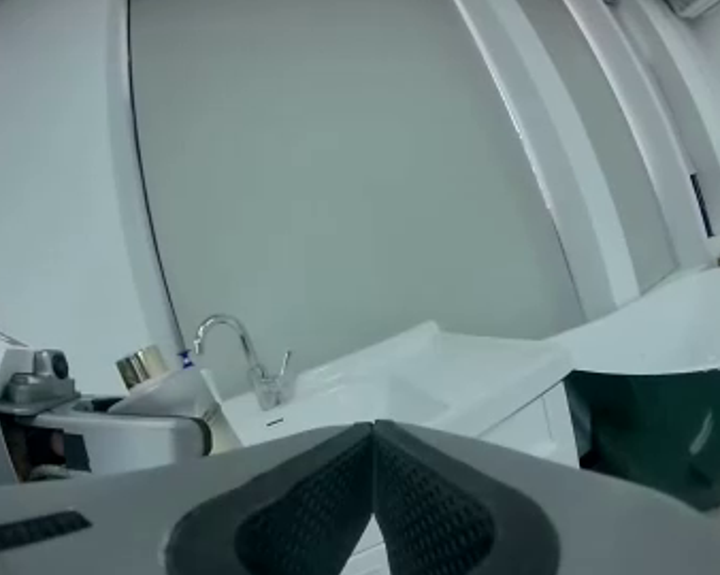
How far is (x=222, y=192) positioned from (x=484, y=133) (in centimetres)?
111.0

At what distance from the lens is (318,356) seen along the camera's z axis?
1.047m

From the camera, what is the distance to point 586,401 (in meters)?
0.708

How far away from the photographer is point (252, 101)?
104.8 cm

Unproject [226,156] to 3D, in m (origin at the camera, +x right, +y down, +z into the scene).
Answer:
(-0.465, -0.448, 1.019)

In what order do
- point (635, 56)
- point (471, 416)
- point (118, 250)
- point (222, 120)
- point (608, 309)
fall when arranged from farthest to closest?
point (635, 56) > point (608, 309) > point (222, 120) > point (118, 250) > point (471, 416)

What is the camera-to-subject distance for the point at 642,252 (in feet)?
4.805

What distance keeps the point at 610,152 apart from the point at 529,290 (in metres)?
1.085

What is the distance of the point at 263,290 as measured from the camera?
1.022 m

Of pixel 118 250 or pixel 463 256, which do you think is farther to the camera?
pixel 463 256

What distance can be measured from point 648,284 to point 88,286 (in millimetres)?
2523

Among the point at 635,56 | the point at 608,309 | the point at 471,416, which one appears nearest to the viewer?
the point at 471,416

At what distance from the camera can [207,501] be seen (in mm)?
56

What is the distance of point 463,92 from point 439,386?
4.246 ft

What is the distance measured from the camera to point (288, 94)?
108.0 cm

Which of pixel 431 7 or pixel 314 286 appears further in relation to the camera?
pixel 431 7

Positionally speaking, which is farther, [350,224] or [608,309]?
[608,309]

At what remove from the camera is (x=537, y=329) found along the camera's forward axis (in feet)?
4.137

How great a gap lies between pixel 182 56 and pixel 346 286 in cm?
110.7

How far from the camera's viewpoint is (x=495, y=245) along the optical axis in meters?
1.236

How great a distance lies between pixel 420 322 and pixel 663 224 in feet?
6.001

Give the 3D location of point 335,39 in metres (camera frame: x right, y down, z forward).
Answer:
(-0.112, -1.044, 1.138)

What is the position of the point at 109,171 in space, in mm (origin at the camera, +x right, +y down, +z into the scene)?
(-753, -335, 793)
